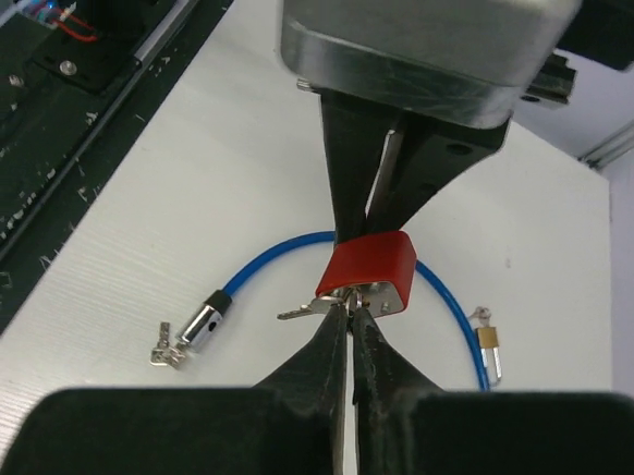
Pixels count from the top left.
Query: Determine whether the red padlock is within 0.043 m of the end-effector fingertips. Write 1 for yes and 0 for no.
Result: 1
